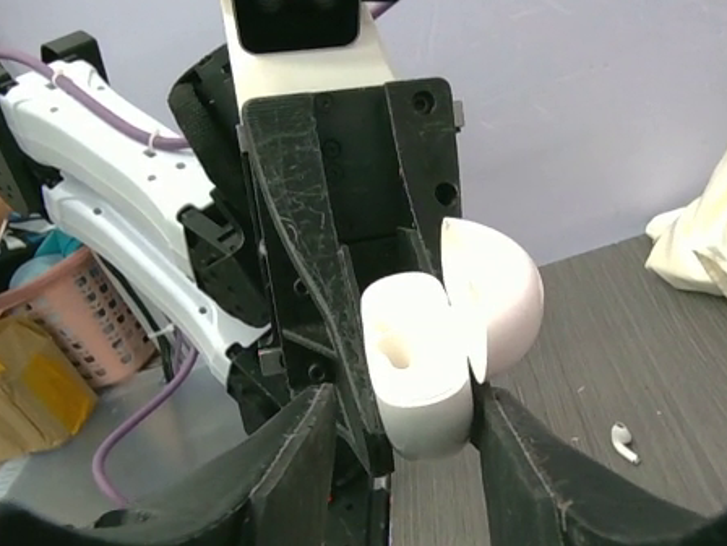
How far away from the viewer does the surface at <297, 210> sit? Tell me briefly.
It's 19.5 centimetres away.

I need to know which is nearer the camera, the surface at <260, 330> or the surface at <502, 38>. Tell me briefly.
the surface at <260, 330>

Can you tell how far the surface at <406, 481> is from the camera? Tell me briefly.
Roughly 50.0 centimetres from the viewpoint.

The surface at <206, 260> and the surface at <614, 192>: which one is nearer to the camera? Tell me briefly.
The surface at <206, 260> is closest.

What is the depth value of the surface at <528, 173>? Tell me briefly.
Close to 71.5 centimetres.

